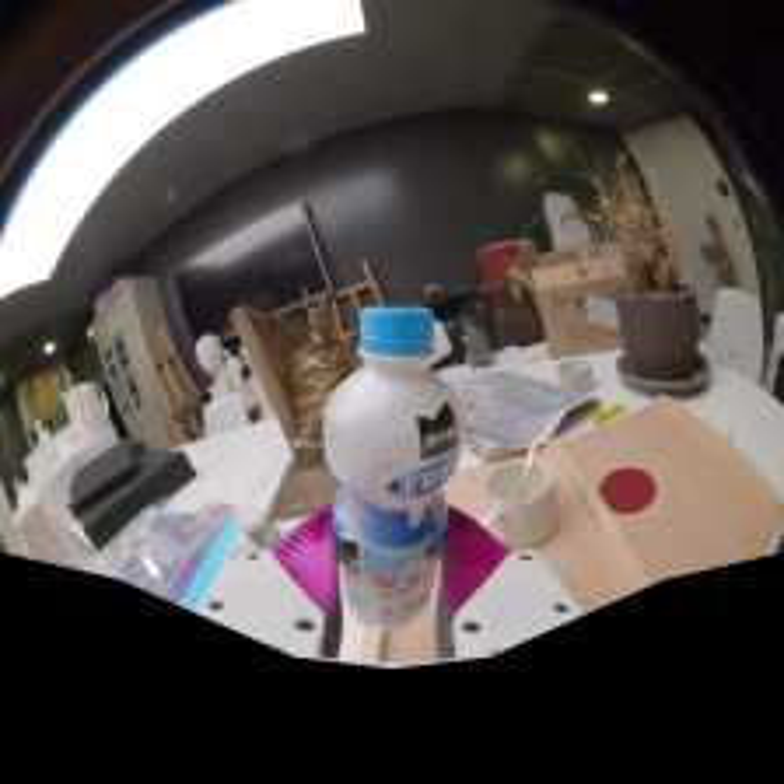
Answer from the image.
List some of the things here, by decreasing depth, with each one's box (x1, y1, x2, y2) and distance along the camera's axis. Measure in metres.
- black television: [172, 203, 332, 343]; 2.268 m
- cardboard box: [532, 256, 630, 357]; 0.732 m
- white mug: [483, 458, 560, 550]; 0.281 m

